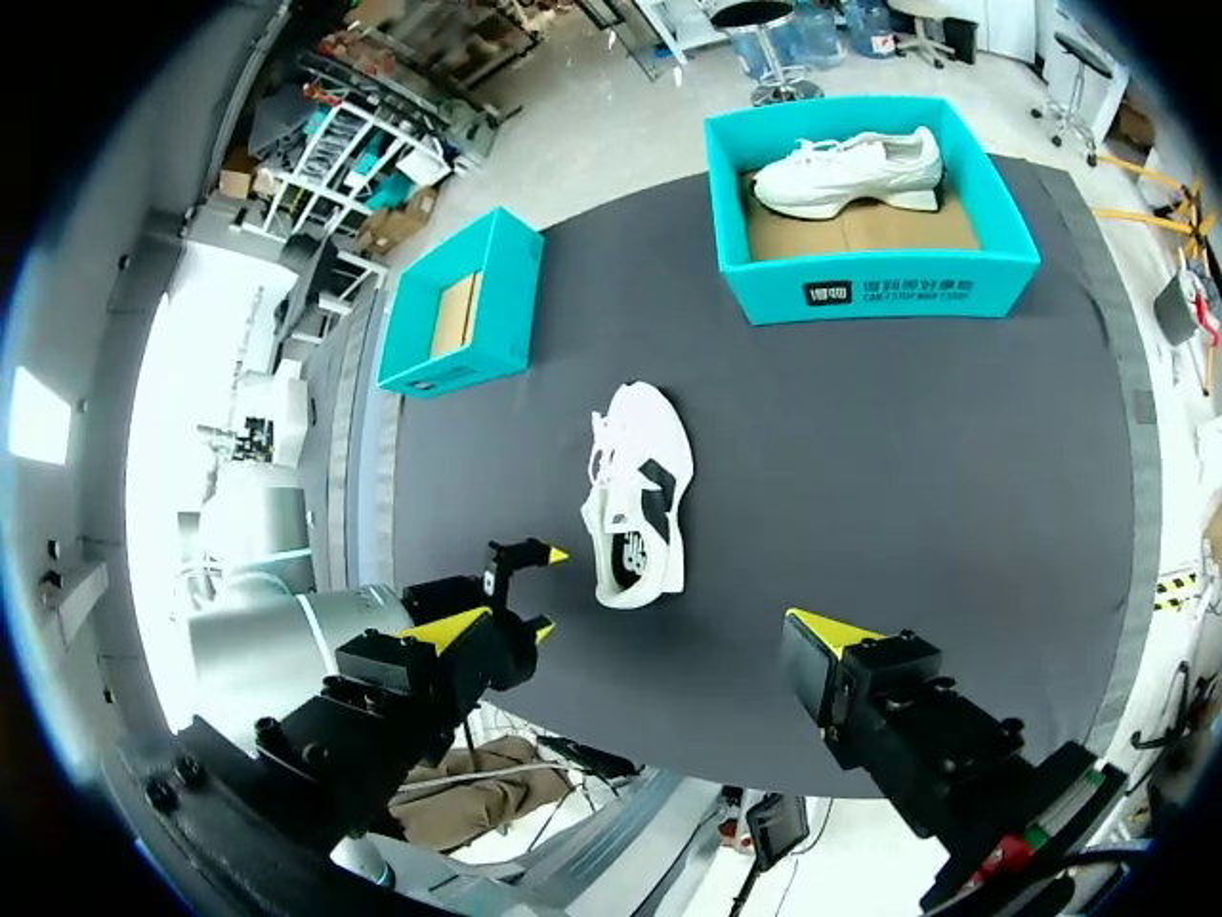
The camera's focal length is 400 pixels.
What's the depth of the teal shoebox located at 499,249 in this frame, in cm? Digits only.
60
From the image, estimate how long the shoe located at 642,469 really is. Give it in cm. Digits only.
29
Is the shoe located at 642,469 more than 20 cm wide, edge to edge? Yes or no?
no
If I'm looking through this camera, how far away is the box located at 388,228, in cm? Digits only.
261
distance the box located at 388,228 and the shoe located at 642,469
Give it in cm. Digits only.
381
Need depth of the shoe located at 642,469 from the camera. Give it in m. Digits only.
0.49
